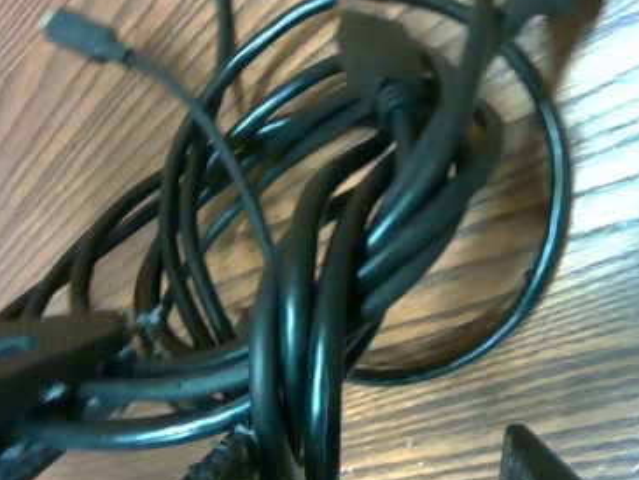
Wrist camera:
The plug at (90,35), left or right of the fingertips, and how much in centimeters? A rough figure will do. 11cm left, more or less.
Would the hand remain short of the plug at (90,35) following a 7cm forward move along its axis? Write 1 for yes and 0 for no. 1
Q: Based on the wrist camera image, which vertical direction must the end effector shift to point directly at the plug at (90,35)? Up, in the camera frame.
